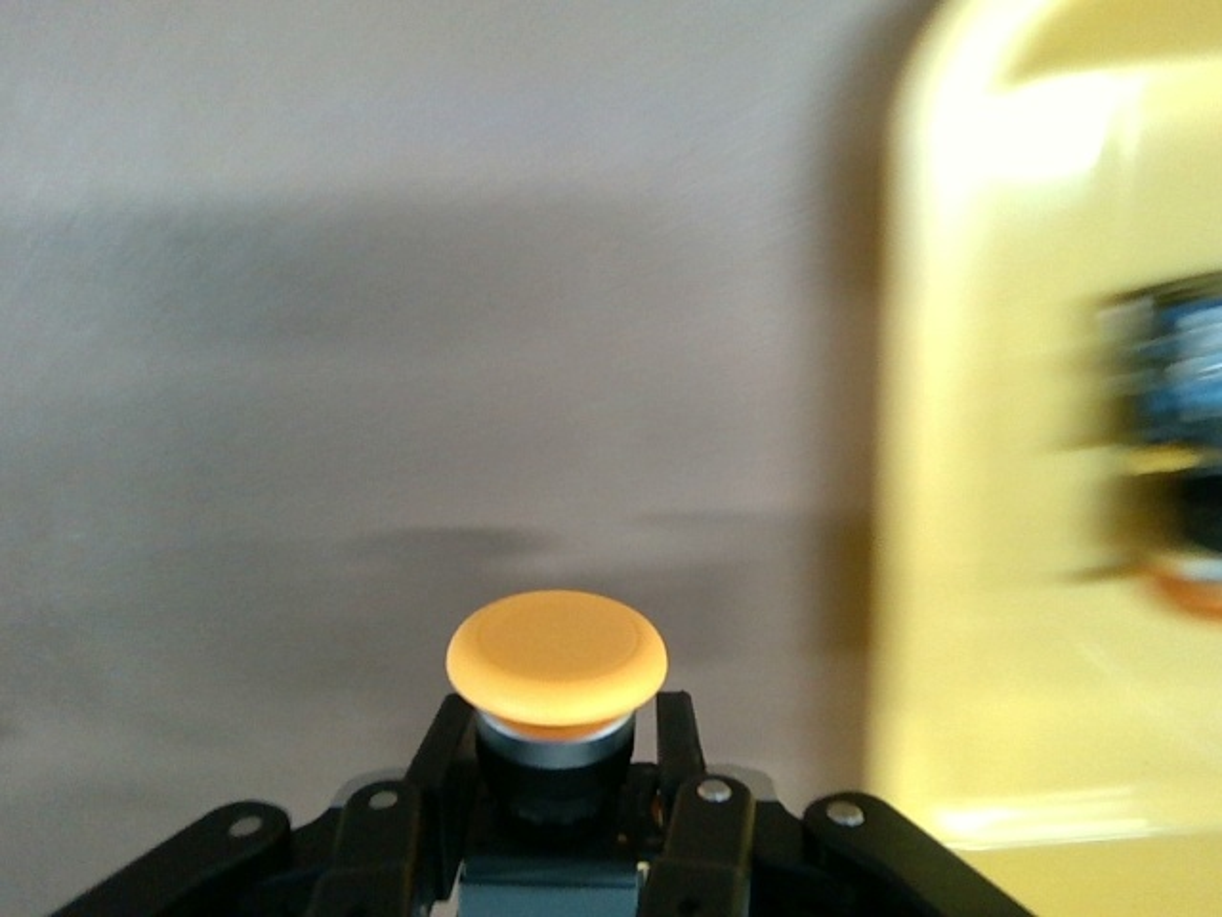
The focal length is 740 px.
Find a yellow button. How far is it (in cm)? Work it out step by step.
Location: (558, 658)
Opposite edges: (447, 659), (665, 659)
Span in pixels = 665 − 447 = 218 px
Real span ≈ 3.8 cm
Distance = focal length × real span ÷ span in pixels = 740 × 3.8 ÷ 218 = 12.9 cm
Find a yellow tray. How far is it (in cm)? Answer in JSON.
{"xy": [1045, 705], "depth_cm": 21.1}
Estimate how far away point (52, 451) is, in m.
0.183
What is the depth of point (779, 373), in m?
0.178
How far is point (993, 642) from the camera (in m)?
0.204
